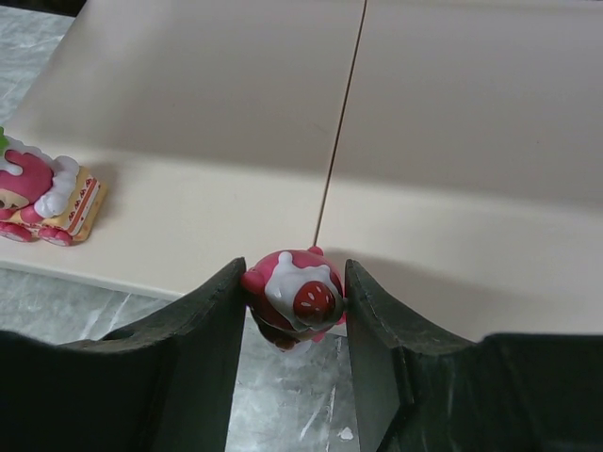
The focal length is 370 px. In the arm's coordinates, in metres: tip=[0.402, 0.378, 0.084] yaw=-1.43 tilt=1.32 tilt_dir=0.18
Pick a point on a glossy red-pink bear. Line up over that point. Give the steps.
Glossy red-pink bear: at (296, 305)
Spot straight below the gripper: (295, 269)
Error right in the picture ≈ 0.004 m
Error up in the picture ≈ -0.019 m
Picture right, in the arm's axes = (cos(yaw), sin(yaw)) = (cos(-1.43), sin(-1.43)) = (0.140, -0.990)
Picture up, in the arm's axes = (-sin(yaw), cos(yaw)) = (0.990, 0.140)
Move = error right · picture right + error up · picture up = 0.004 · (0.140, -0.990) + (-0.019) · (0.990, 0.140) = (-0.018, -0.007) m
Target = tip + move = (0.402, 0.378) + (-0.018, -0.007) = (0.384, 0.371) m
Length of the move = √((-0.018)² + (-0.007)²) = 0.019 m
Lined up before moving (within 0.02 m)? 0.019 < 0.02, so yes
